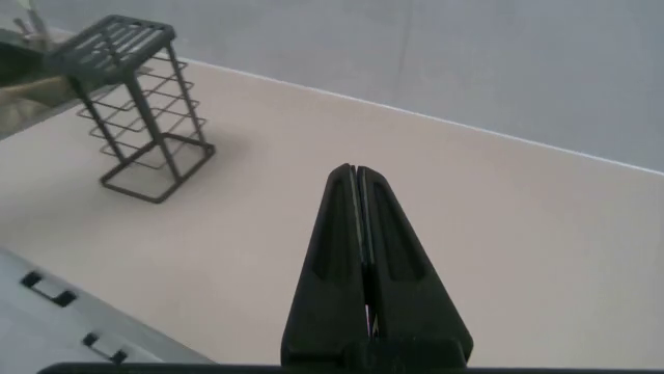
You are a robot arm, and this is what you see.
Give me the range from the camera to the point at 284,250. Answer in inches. 18.6 in
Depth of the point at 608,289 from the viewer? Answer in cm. 45.4 cm
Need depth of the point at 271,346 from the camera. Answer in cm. 37.5 cm
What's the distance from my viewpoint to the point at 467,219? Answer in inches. 21.1 in
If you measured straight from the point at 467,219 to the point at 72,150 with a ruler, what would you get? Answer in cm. 70.1 cm
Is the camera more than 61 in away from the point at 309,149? no
